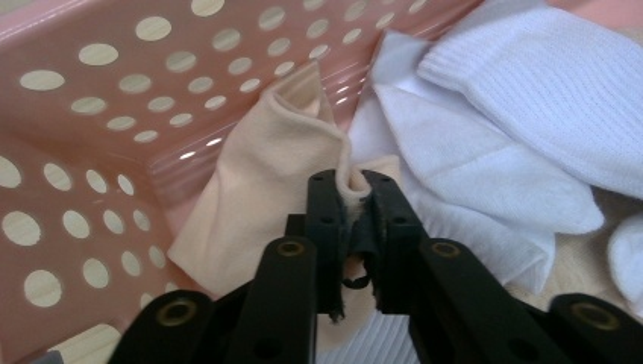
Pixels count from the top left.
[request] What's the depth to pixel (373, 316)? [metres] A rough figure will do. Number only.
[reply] 0.12
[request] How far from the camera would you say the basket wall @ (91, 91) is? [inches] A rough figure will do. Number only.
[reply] 4
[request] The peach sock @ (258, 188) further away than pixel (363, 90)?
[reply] No
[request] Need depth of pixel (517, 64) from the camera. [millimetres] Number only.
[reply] 127
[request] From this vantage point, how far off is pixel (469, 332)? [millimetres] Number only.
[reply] 51
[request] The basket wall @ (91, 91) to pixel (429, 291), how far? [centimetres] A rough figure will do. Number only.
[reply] 10
